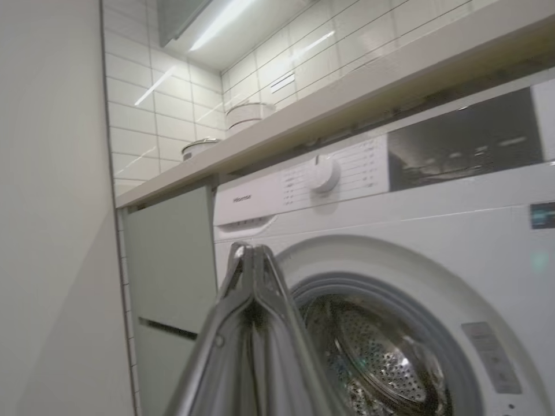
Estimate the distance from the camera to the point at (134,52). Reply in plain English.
It's 1256 millimetres away.

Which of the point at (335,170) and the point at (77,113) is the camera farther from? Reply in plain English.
That's the point at (77,113).

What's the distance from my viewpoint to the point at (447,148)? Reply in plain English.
366 millimetres from the camera.

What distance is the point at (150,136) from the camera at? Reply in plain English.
The point at (150,136) sits about 1245 millimetres away.

